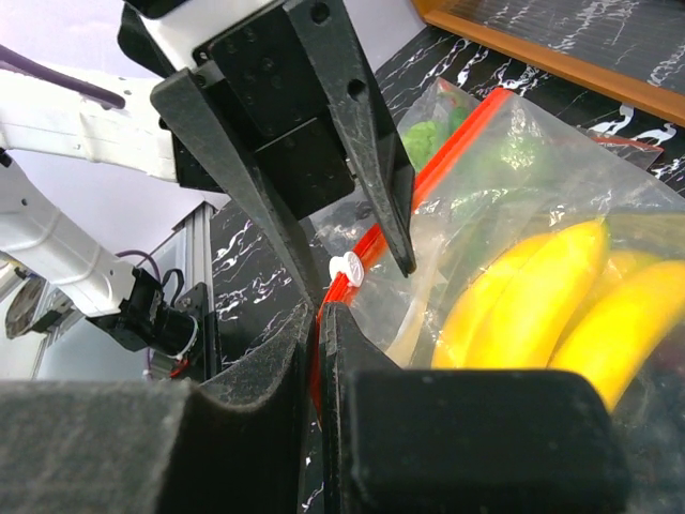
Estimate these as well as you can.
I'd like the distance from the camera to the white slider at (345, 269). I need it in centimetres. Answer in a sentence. The white slider at (345, 269) lies at roughly 18 cm from the camera.
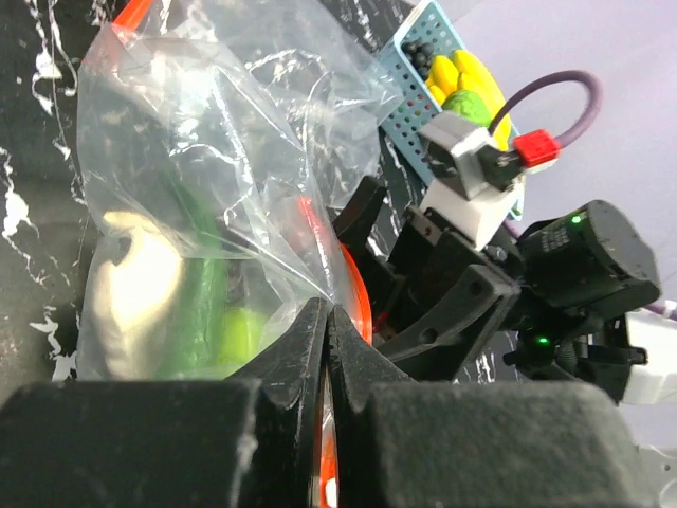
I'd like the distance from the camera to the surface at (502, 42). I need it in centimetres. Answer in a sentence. The surface at (502, 42) lies at roughly 77 cm from the camera.
